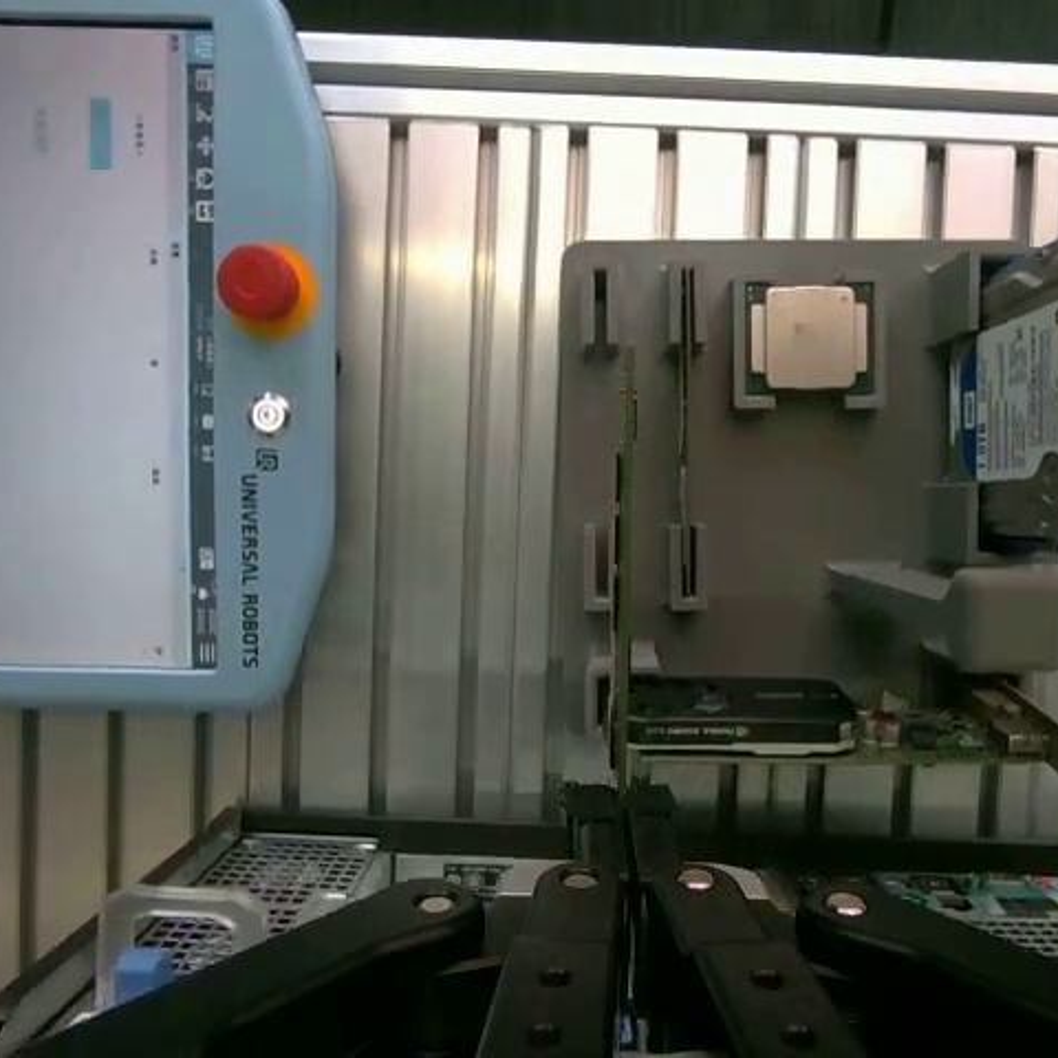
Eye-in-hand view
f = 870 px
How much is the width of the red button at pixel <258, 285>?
roughly 1.2 inches
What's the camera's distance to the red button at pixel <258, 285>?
roughly 12.9 inches
